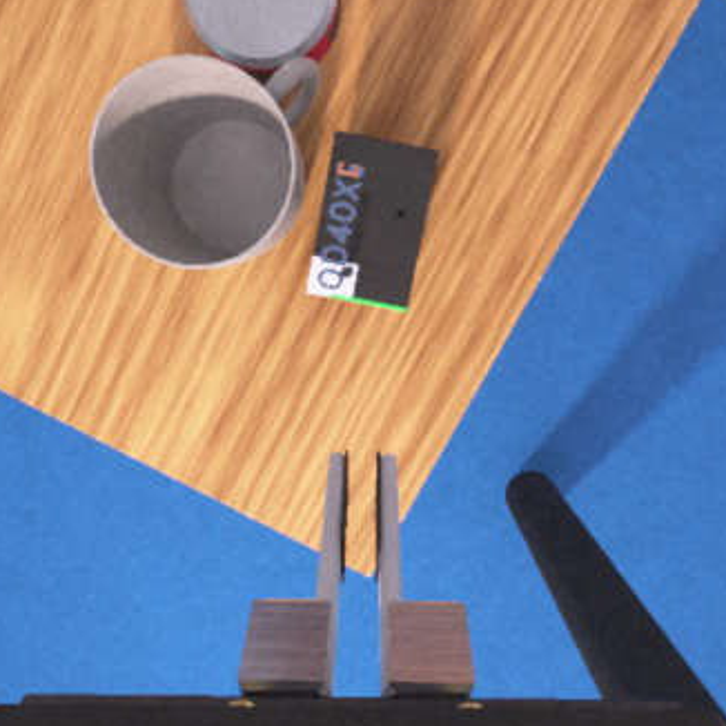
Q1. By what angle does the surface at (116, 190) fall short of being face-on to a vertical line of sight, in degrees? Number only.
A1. 88

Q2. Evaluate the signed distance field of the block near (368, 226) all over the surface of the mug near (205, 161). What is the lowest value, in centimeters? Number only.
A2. 1.2

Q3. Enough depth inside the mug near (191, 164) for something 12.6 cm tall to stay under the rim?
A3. no

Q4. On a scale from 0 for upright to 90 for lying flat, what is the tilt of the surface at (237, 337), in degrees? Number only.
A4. 90

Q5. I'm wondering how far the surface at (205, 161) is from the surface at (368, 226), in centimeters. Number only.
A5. 11.9

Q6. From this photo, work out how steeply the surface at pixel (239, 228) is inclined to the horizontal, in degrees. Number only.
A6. 0

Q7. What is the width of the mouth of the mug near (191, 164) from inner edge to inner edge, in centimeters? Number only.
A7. 9.5

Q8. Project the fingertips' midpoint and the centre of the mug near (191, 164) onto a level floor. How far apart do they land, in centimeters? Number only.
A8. 13.0

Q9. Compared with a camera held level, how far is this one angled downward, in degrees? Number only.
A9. 80

